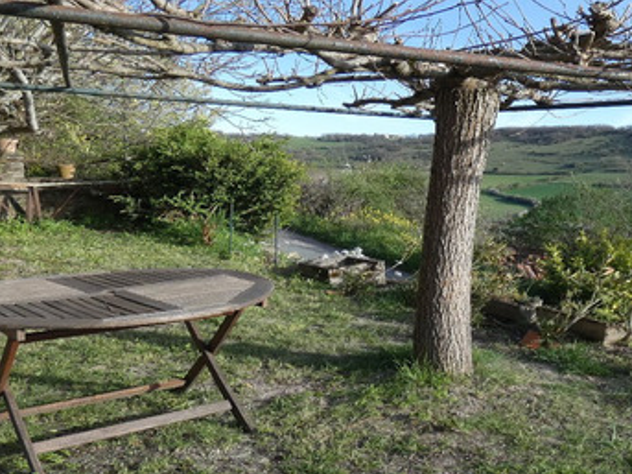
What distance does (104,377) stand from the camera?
16.4ft

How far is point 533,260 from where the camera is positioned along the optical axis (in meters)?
8.61

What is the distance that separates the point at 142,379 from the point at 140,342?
95 centimetres

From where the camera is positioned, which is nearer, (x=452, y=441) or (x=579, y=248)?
(x=452, y=441)

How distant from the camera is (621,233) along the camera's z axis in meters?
10.5

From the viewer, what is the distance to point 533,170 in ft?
75.2

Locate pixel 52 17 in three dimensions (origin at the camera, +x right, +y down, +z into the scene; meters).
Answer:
(-0.71, -0.61, 2.16)

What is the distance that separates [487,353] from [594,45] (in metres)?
2.62

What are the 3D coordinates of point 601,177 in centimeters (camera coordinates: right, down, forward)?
(572, -120, 1330)

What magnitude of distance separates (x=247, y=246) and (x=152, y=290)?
23.0 feet

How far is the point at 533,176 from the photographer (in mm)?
21050

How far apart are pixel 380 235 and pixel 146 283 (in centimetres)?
837

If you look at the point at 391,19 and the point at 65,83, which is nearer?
the point at 391,19

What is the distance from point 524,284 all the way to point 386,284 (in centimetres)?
169

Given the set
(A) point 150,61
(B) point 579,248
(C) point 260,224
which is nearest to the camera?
(A) point 150,61

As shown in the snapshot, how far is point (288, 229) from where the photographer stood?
14485mm

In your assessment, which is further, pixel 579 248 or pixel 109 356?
pixel 579 248

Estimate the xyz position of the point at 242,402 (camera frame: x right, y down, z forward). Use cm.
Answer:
(-42, 99, 438)

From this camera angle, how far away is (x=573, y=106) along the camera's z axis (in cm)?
431

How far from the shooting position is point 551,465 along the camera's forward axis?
319 centimetres

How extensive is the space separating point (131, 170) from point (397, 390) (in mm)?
9390

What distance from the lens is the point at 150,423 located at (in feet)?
12.3

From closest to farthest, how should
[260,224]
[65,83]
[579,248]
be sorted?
[65,83] → [579,248] → [260,224]
